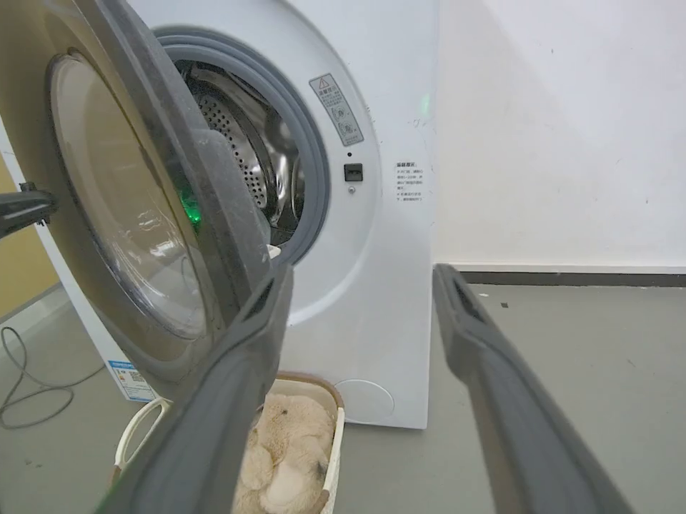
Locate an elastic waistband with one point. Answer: not visible
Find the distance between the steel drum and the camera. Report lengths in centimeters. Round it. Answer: 83
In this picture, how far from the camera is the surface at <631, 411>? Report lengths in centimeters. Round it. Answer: 62
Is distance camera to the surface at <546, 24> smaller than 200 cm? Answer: yep
